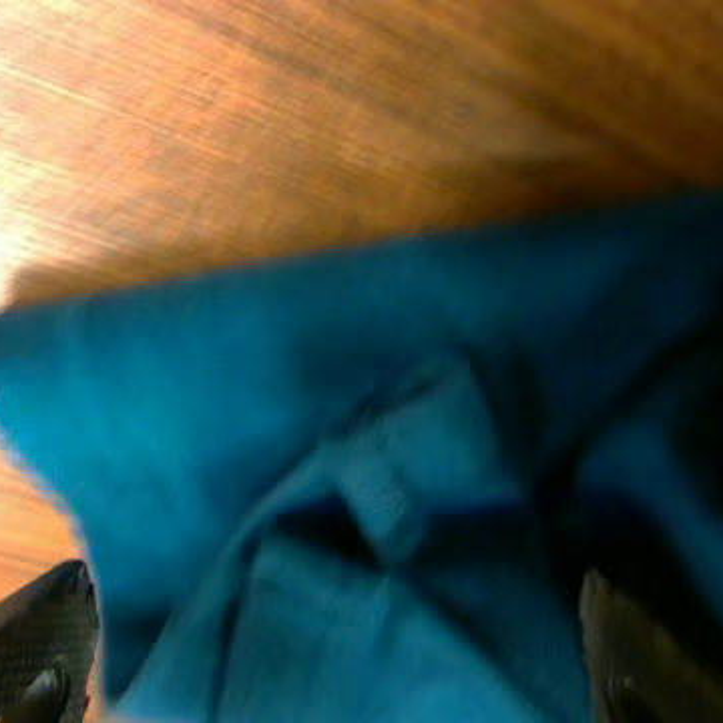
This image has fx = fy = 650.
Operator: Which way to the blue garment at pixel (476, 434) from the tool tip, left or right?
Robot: My answer: right.
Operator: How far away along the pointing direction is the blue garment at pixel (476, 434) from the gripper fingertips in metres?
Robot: Roughly 0.038 m ahead of the tips.
